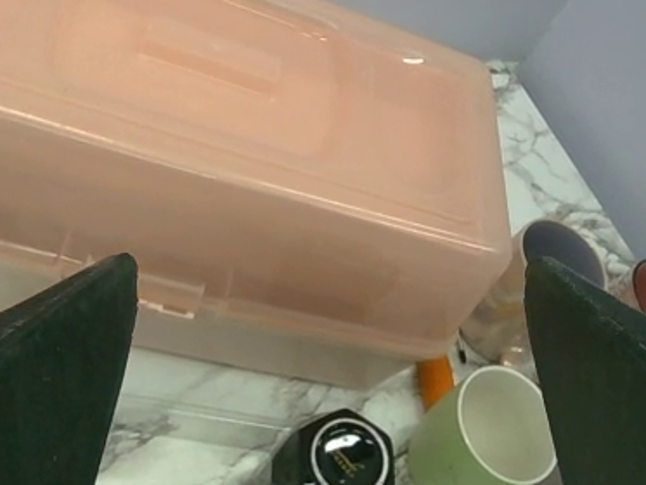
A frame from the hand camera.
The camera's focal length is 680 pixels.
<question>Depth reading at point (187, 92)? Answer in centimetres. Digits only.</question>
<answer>37.8</answer>
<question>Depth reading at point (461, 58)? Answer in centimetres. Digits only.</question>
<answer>48.5</answer>
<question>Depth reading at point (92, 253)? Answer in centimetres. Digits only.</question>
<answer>39.8</answer>
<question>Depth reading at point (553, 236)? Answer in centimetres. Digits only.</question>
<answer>57.0</answer>
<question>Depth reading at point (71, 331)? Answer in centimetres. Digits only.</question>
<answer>11.9</answer>
